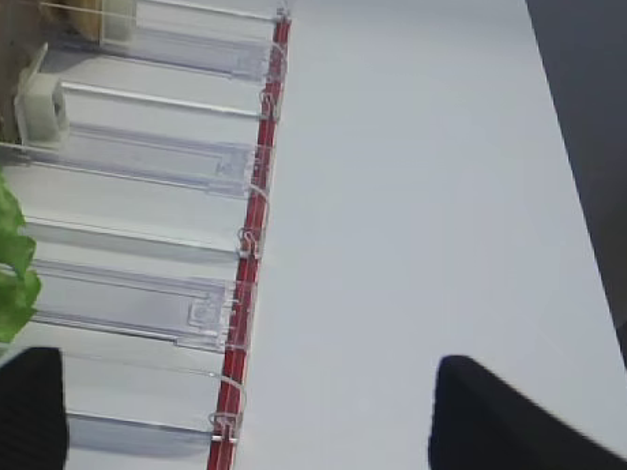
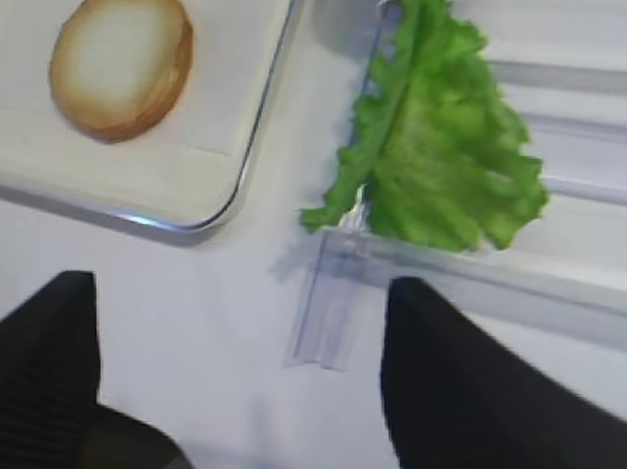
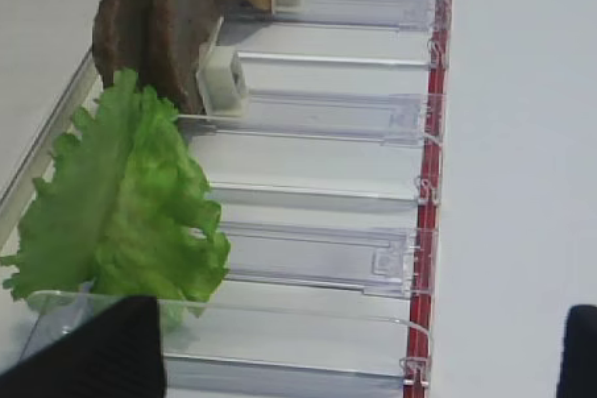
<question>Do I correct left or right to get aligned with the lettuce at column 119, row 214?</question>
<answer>left</answer>
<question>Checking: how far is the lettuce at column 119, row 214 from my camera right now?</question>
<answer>around 29.1 centimeters</answer>
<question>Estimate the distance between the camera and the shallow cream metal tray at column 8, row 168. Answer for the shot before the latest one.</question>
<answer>around 43.5 centimeters</answer>
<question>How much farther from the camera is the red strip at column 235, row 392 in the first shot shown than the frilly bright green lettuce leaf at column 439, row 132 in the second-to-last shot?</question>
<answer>6.1 centimeters</answer>
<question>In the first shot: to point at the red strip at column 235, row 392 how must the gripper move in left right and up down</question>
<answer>left: 1.0 centimeters, down: 11.3 centimeters</answer>
